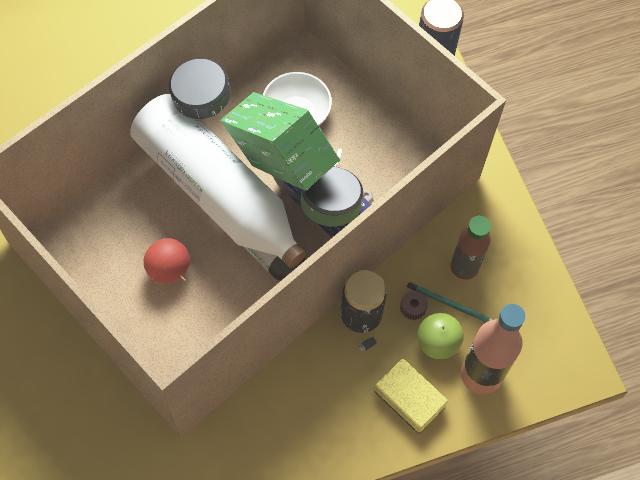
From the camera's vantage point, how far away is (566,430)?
2.129m

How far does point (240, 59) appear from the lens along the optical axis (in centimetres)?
161.7

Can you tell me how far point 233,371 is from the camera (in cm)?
135.9

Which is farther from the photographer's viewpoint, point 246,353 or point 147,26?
point 147,26

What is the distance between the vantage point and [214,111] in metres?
1.445

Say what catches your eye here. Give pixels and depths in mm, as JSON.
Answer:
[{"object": "can", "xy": [333, 198], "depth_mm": 1392}, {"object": "box", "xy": [281, 140], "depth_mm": 1317}]

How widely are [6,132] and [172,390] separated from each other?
23.57 inches

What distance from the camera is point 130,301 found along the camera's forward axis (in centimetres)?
148.2

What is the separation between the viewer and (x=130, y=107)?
4.868ft

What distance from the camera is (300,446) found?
1400mm

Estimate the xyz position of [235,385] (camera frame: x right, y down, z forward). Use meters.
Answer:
(-0.117, 0.201, 1.414)

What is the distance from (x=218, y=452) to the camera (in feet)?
4.574

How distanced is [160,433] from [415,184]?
486 millimetres

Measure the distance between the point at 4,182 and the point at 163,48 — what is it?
287 mm

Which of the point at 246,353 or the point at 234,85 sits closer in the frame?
the point at 246,353

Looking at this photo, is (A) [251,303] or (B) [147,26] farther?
(B) [147,26]

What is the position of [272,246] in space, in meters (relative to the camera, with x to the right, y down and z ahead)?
(-0.065, 0.009, 1.401)

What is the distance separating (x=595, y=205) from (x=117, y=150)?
124.6 cm
